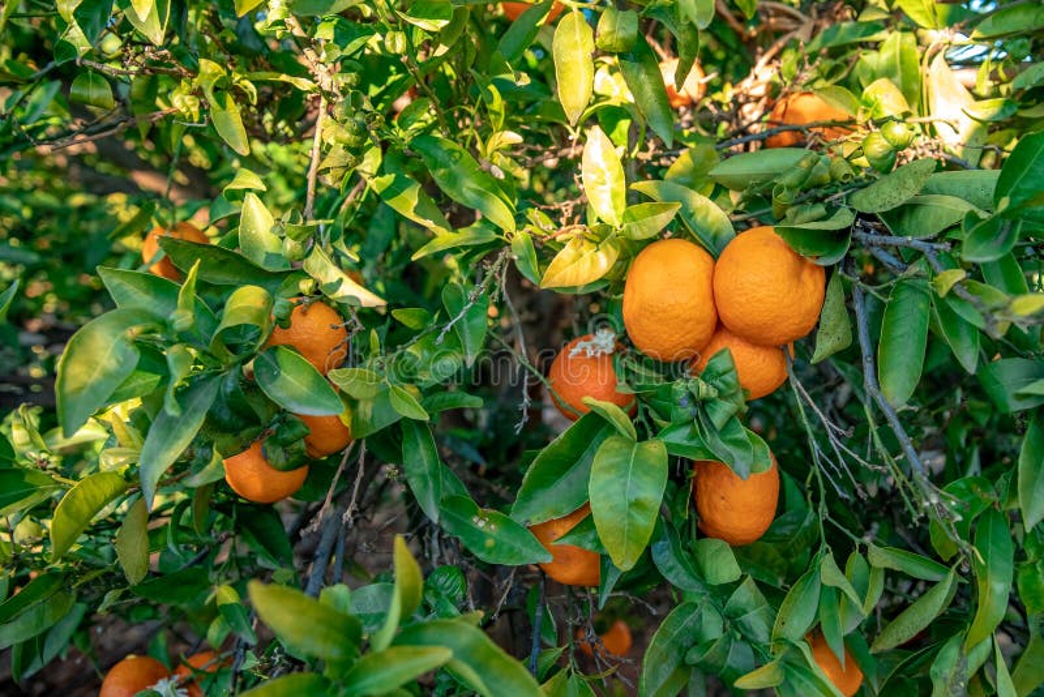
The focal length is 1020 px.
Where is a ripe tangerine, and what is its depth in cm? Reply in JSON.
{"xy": [670, 300], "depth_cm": 54.9}
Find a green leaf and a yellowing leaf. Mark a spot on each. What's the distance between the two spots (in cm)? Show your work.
Green leaf: pixel (991, 574), depth: about 55.0 cm
Yellowing leaf: pixel (573, 64), depth: about 58.8 cm
Offset across the image: about 36.1 cm
Depth offset = 58.8 - 55.0 = 3.8 cm
Straight-line distance = sqrt(offset across the image^2 + depth offset^2) = sqrt(36.1^2 + 3.8^2) = 36.3 cm
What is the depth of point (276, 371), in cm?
53.5
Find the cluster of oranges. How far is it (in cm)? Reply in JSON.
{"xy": [694, 333], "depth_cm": 56.4}
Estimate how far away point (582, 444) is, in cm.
58.0
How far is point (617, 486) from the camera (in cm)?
53.1
